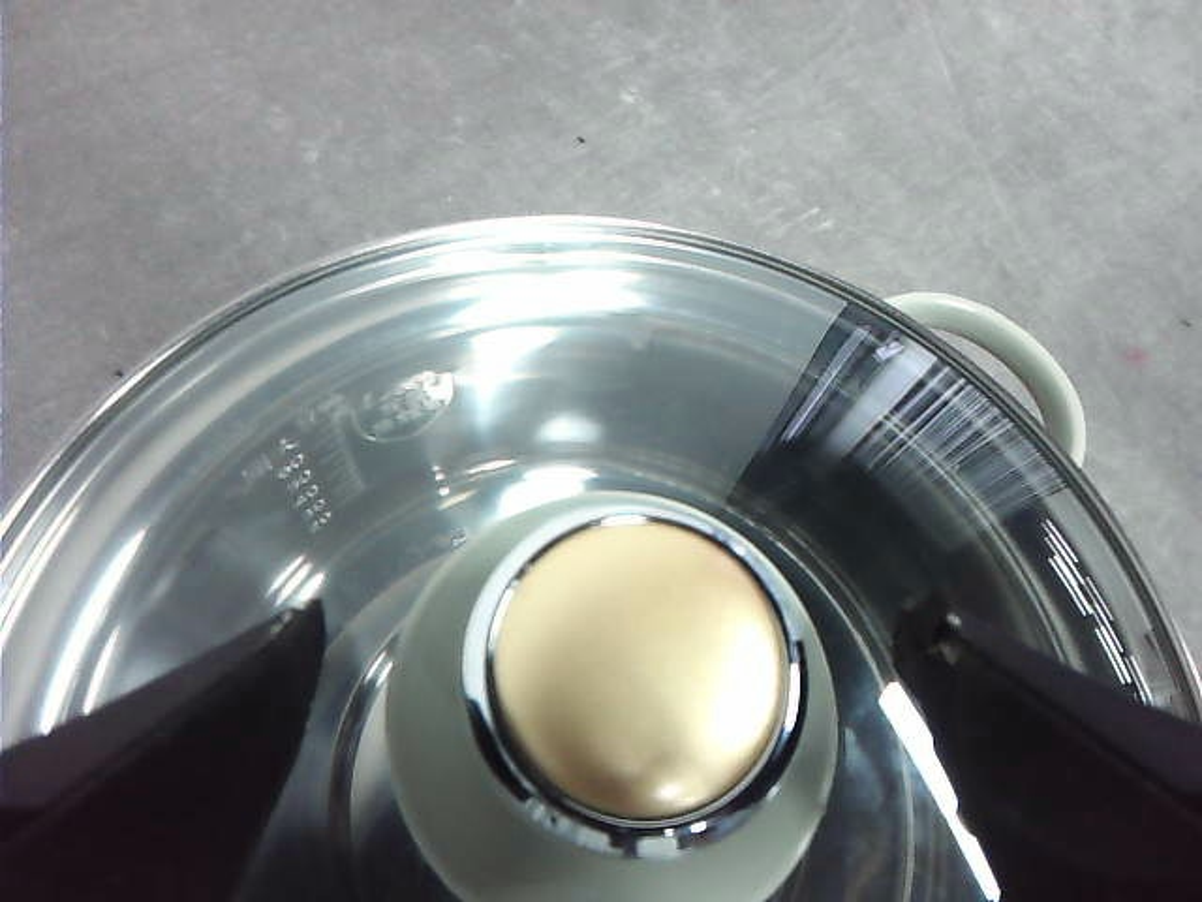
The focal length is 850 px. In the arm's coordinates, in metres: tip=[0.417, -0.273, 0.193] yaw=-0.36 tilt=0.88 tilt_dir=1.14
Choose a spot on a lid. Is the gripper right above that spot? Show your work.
Lid: pixel (440, 384)
Going straight down, the gripper lands at: (614, 624)
Error right in the image: about -0.039 m
Error up in the image: about 0.079 m
Image right, in the arm's axes = (cos(yaw), sin(yaw)) = (cos(-0.36), sin(-0.36)) = (0.936, -0.352)
Image up, in the arm's axes = (-sin(yaw), cos(yaw)) = (0.352, 0.936)
Move = error right * image right + error up * image up = -0.039 * (0.936, -0.352) + 0.079 * (0.352, 0.936) = (-0.009, 0.088) m
Target = tip + move = (0.417, -0.273) + (-0.009, 0.088) = (0.408, -0.185) m
Distance to move = sqrt((-0.009)^2 + 0.088^2) = 0.088 m
Lined up (within 0.02 m)? 0.088 >= 0.02, so no
